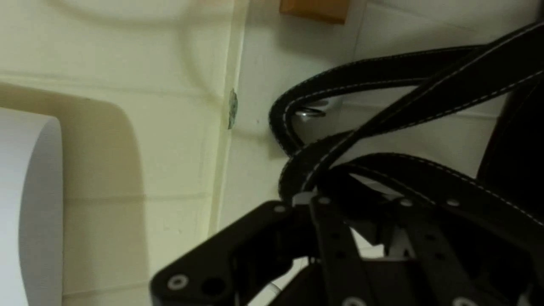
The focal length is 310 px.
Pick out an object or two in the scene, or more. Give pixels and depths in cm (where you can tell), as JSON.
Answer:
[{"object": "stitched black straps", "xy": [425, 106]}, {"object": "small metal hook", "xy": [310, 111], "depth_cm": 23.9}]

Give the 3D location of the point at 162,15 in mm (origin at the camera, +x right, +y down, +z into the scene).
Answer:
(-70, -87, 195)

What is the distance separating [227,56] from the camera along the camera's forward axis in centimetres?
21.9

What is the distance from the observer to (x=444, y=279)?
7.7 cm

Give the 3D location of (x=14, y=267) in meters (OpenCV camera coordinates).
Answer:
(-0.114, 0.049, 0.137)

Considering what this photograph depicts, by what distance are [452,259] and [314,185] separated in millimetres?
83

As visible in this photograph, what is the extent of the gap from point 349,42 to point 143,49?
143mm

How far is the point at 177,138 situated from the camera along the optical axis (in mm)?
229

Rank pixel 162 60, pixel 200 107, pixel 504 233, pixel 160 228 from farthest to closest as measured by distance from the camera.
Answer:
pixel 160 228
pixel 200 107
pixel 162 60
pixel 504 233

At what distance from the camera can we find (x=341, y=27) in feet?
0.727

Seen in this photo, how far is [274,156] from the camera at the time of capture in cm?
24.1

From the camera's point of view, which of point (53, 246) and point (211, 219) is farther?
point (211, 219)

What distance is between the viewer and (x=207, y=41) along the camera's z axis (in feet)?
0.691

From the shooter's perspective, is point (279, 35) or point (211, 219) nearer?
point (279, 35)

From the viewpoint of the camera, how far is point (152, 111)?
0.215m

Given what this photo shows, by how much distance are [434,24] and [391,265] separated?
0.886 ft

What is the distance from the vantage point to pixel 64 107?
193 millimetres

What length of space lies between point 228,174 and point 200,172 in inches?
1.13
